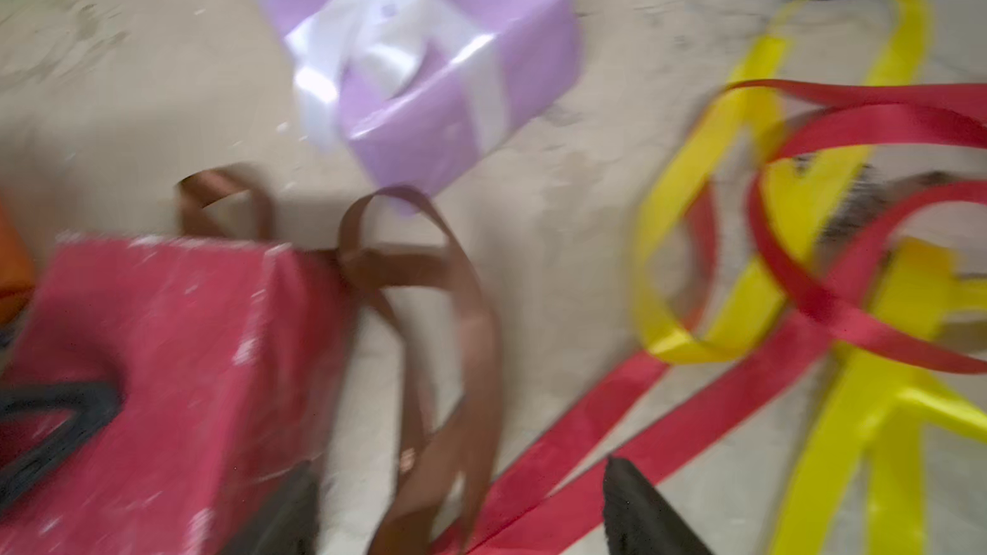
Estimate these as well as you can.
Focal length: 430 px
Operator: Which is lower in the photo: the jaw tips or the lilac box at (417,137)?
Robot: The jaw tips.
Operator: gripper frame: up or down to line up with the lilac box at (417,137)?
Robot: Up.
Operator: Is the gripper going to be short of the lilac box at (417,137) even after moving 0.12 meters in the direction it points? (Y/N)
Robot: Y.
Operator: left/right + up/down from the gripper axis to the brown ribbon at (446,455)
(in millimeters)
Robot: 7 millimeters to the left, 95 millimeters down.
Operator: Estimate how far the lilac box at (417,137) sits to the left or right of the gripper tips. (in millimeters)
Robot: 23 millimeters to the left.
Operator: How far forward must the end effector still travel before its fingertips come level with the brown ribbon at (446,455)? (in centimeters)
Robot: Approx. 8.3 centimeters.
